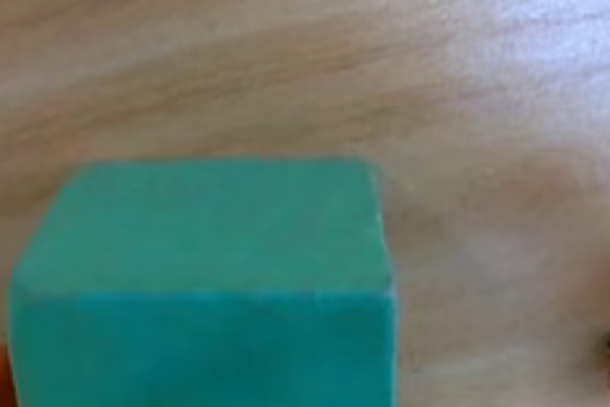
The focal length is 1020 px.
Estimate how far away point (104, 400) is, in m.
0.11
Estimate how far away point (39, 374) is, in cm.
10.5
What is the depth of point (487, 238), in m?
0.14
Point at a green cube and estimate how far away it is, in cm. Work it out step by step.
Location: (199, 307)
Edges: (16, 377), (395, 377)
Apparent size = 395 − 16 = 379 px
True size ≈ 3.9 cm
Depth = focal length × true size ÷ apparent size = 1020 × 3.9 ÷ 379 = 10.5 cm
